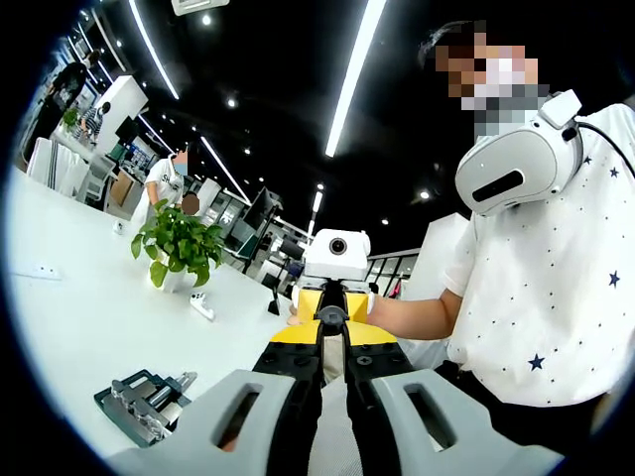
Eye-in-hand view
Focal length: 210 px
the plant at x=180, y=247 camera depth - 0.53 m
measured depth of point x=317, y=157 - 3.32 m
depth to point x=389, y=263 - 4.95 m
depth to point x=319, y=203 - 4.74 m
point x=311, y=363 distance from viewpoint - 0.07 m
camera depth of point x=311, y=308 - 0.15 m
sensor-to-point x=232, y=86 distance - 2.38 m
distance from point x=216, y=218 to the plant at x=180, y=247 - 5.13 m
